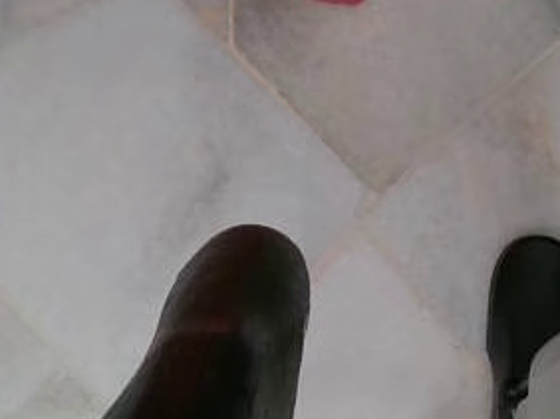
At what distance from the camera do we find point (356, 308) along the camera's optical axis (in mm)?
646

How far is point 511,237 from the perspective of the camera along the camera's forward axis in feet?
2.04

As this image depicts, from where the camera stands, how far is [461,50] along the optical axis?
0.63 meters

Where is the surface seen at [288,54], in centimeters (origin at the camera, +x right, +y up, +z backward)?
(0.8, 12.5, -66.1)

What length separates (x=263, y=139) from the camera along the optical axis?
66.2 centimetres

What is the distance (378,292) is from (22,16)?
1.228 feet

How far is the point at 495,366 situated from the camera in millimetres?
606

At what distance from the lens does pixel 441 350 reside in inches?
24.97

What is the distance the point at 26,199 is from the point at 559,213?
439 millimetres

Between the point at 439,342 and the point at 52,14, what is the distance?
0.42 meters

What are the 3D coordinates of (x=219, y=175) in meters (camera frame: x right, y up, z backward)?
(-0.048, 0.027, -0.669)

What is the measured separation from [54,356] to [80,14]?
0.937 ft

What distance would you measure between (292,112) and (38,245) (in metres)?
0.24

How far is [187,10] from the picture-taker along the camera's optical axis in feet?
2.22

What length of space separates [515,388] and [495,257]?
0.10 metres

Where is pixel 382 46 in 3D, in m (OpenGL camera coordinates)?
(0.082, 0.130, -0.644)

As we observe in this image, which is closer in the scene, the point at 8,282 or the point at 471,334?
the point at 471,334

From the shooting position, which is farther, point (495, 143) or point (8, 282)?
point (8, 282)

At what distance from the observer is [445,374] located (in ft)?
2.08

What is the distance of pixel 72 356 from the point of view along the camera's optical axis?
2.289 ft
